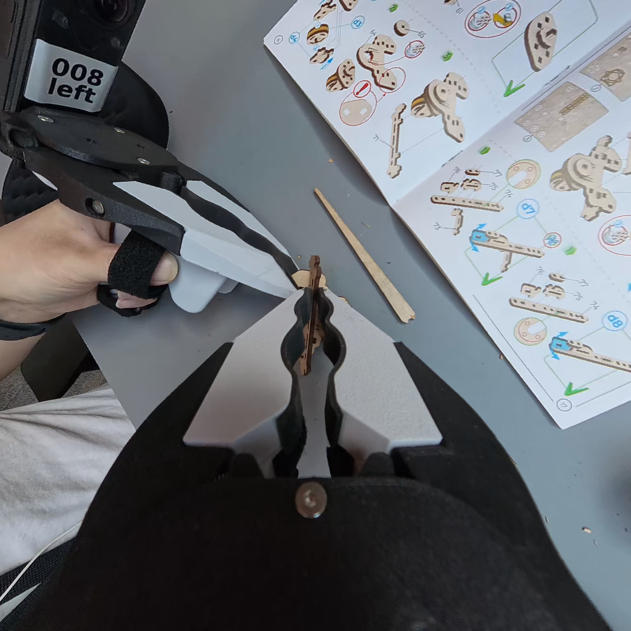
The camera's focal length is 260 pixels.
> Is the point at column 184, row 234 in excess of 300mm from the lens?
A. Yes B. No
B. No
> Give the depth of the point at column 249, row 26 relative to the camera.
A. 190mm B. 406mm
A. 190mm
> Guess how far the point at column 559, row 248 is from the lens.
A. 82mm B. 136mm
B. 136mm
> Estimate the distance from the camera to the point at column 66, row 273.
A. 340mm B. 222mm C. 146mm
C. 146mm
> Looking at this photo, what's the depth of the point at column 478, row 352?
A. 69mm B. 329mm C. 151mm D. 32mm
C. 151mm
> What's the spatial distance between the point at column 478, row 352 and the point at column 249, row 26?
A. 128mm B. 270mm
B. 270mm
